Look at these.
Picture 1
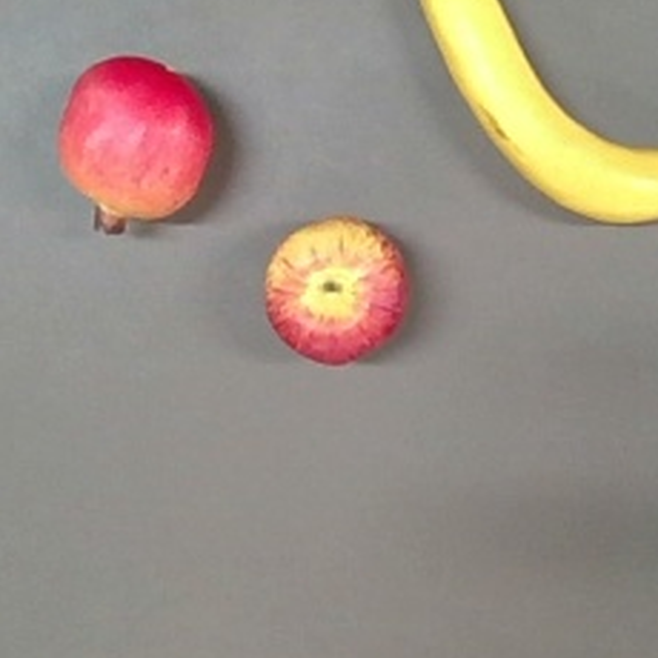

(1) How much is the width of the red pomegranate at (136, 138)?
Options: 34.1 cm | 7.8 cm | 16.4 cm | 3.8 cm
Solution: 7.8 cm
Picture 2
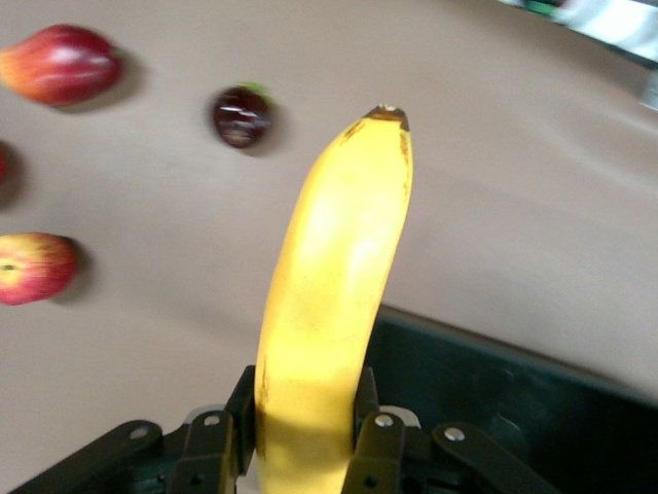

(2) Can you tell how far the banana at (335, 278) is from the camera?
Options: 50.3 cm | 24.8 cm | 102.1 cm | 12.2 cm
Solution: 12.2 cm
